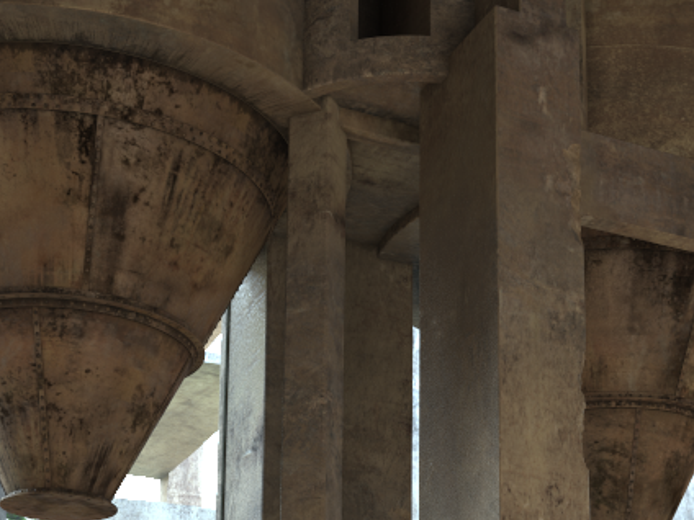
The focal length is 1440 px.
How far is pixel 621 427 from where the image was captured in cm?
1170

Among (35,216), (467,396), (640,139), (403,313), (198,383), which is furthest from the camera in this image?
(198,383)

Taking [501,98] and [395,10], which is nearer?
[501,98]

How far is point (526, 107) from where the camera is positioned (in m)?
9.46

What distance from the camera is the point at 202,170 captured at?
34.0 feet

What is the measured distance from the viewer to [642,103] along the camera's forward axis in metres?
11.5

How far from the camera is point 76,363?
32.9 ft

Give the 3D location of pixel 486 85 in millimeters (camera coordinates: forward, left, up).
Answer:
(9546, -896, 1078)

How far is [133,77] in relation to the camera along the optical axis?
1006 centimetres

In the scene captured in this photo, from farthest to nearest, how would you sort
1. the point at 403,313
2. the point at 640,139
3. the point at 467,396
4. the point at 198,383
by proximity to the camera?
the point at 198,383 → the point at 403,313 → the point at 640,139 → the point at 467,396

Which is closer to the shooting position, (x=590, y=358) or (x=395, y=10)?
(x=590, y=358)

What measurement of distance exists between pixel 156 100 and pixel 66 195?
87 centimetres

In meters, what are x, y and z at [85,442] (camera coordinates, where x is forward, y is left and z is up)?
(10.09, 1.82, -1.26)

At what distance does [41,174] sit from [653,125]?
4.61m

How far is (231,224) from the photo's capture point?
35.1 feet

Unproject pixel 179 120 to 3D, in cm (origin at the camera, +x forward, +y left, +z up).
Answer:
(1022, 112, 91)

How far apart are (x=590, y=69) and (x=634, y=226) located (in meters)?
1.57

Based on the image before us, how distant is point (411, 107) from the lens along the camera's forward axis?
1074 cm

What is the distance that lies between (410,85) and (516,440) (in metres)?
3.02

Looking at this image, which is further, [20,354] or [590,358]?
[590,358]

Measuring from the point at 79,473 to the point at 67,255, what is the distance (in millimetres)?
1486

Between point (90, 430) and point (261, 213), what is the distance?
6.93ft

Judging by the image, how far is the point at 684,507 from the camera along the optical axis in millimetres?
59076
